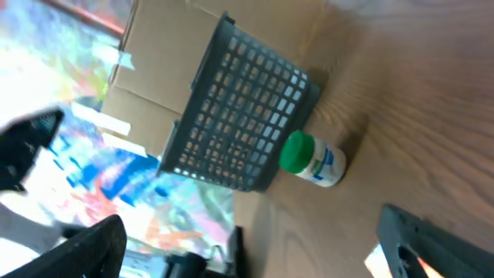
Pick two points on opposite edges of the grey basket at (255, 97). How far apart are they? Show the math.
Actual size ≈ 34.5 cm
Opposite edges: (214, 183), (272, 51)
Size in pixels = √((272 - 214)² + (183 - 51)²) = 144 px
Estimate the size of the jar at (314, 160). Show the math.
Actual size ≈ 10.0 cm
Opposite edges: (283, 146), (344, 173)
Size in pixels = √((344 - 283)² + (173 - 146)²) = 67 px
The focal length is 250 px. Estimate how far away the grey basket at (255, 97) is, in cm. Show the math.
Distance from the camera = focal length × actual size / size in pixels = 250 × 34.5 / 144 = 59.9 cm
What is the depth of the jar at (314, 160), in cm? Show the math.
Distance from the camera = focal length × actual size / size in pixels = 250 × 10.0 / 67 = 37.3 cm
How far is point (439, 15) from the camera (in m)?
0.32
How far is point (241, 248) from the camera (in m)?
0.64
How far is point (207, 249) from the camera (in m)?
1.19
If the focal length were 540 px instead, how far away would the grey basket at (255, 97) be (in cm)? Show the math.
Distance from the camera = focal length × actual size / size in pixels = 540 × 34.5 / 144 = 129.4 cm
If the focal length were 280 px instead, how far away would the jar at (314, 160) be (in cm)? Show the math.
Distance from the camera = focal length × actual size / size in pixels = 280 × 10.0 / 67 = 41.8 cm
